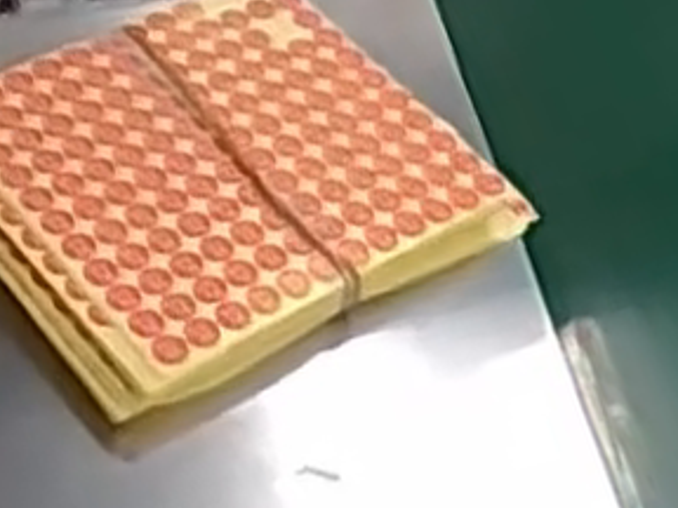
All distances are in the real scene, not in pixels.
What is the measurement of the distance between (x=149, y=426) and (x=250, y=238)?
85 millimetres

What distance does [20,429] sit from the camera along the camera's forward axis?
58.8cm

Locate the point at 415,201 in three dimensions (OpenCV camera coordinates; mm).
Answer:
(29, -20, 662)

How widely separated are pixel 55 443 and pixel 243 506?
7.0 centimetres

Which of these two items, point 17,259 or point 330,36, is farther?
point 330,36

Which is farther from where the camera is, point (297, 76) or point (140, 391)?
point (297, 76)

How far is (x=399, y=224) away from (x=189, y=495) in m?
0.142

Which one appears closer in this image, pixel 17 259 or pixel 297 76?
pixel 17 259

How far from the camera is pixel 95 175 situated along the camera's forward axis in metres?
0.639

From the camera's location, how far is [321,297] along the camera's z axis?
624 mm

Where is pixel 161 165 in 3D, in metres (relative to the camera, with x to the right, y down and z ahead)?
(-0.068, -0.034, 0.647)

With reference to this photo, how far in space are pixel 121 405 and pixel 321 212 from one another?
116 mm

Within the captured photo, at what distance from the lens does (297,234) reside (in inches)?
24.93

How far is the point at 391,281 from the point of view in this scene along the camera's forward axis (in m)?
0.653

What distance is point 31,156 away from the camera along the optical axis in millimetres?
636

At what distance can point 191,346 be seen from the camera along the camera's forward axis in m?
0.597

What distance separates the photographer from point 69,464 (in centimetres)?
58.0

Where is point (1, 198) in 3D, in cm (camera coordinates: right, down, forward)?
(-12.5, -2.1, 62.1)

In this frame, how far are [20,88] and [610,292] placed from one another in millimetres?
1736

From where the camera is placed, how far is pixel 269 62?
2.251 feet

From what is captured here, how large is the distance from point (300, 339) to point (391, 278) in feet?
0.160
